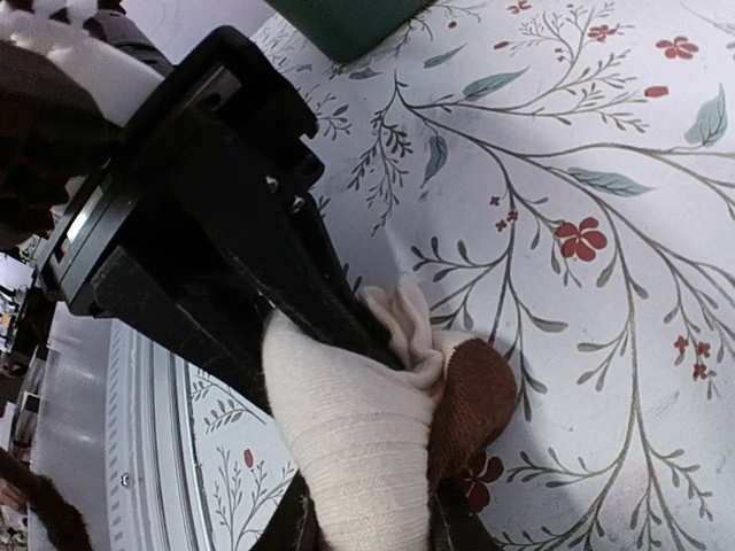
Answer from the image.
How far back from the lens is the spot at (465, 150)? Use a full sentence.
Relative to the camera, the spot at (465, 150) sits at a depth of 5.7 inches.

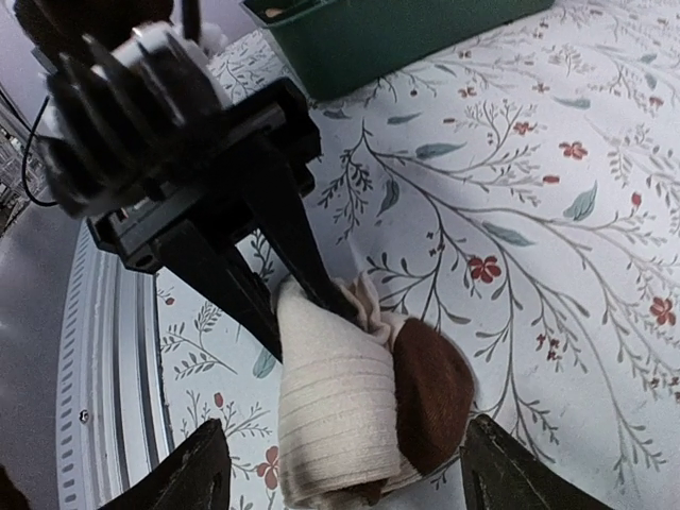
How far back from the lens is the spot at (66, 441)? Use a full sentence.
Relative to the camera, the spot at (66, 441) sits at a depth of 7.3 inches.

